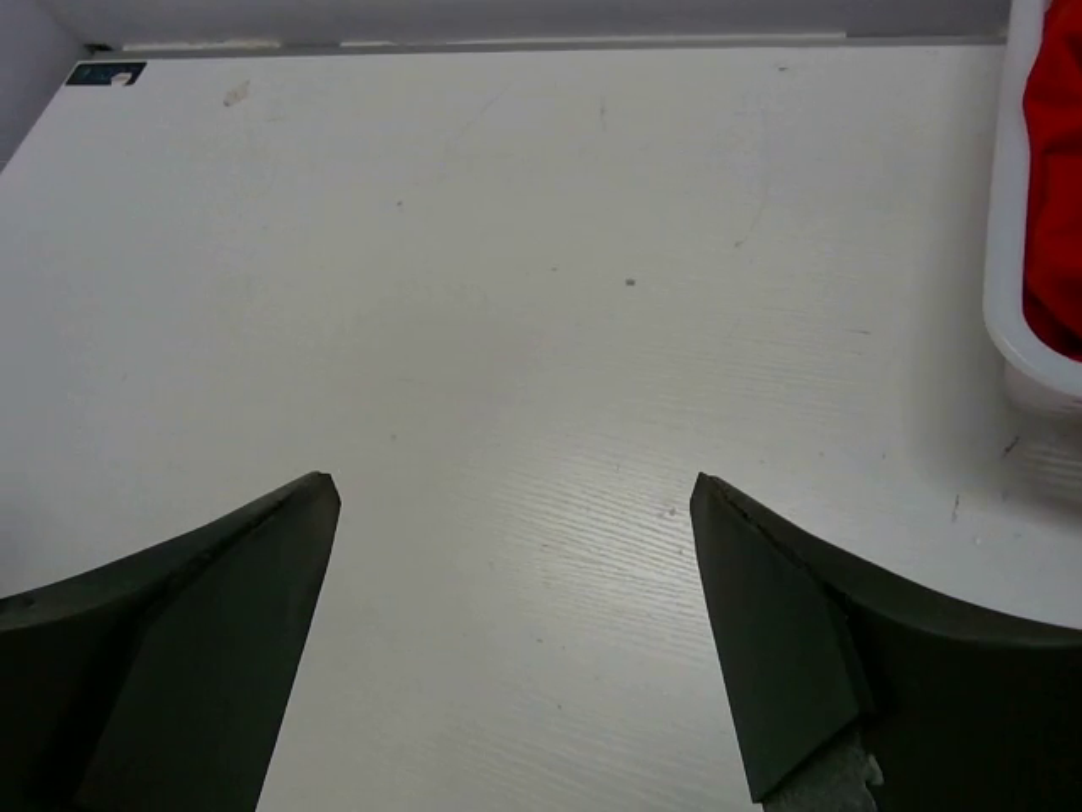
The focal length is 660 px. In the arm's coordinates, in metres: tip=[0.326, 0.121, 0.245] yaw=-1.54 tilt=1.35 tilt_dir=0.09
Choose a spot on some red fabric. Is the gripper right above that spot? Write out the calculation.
Red fabric: at (1054, 92)
Spot straight below the gripper: (644, 631)
Error right in the image ≈ 0.205 m
Error up in the image ≈ 0.202 m
Image right, in the arm's axes = (cos(yaw), sin(yaw)) = (cos(-1.54), sin(-1.54)) = (0.031, -1.000)
Image up, in the arm's axes = (-sin(yaw), cos(yaw)) = (1.000, 0.031)
Move = error right · image right + error up · image up = 0.205 · (0.031, -1.000) + 0.202 · (1.000, 0.031) = (0.208, -0.199) m
Goal = tip + move = (0.326, 0.121) + (0.208, -0.199) = (0.534, -0.078) m
Length of the move = √(0.208² + (-0.199)²) = 0.288 m
Lined up (within 0.02 m)? 0.288 ≥ 0.02, so no
